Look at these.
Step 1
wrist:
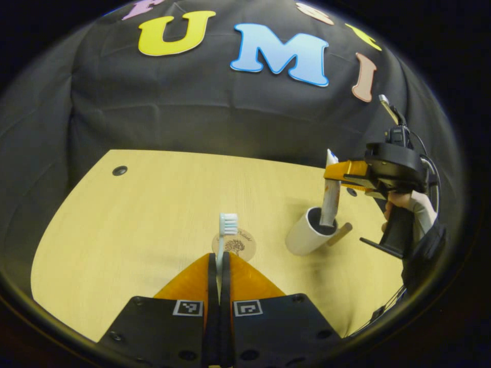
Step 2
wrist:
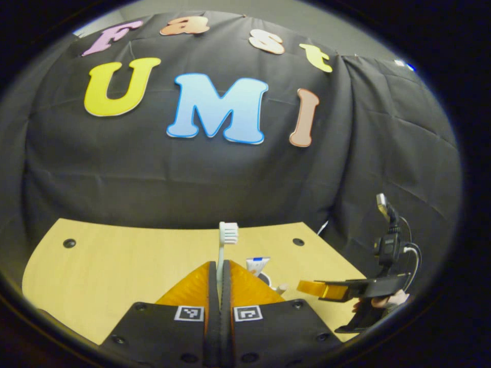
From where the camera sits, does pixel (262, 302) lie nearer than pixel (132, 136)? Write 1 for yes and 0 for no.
1
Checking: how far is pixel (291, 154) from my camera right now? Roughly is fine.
The camera is 79 cm from pixel (291, 154).
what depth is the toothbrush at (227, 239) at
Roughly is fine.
About 12 cm.
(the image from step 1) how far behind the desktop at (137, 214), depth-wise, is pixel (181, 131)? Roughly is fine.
Something like 36 cm.
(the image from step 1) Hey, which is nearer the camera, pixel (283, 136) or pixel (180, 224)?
Going with pixel (180, 224).
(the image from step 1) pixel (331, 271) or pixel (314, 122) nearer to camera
The closer one is pixel (331, 271).
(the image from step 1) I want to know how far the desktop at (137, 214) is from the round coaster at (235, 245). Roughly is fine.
I get 26 cm.
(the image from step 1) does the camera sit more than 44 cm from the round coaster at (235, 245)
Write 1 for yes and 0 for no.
0
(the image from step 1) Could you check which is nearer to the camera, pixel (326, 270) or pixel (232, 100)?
That would be pixel (326, 270).
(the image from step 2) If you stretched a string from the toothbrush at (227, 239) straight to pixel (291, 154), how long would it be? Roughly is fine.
Best guess: 75 cm.
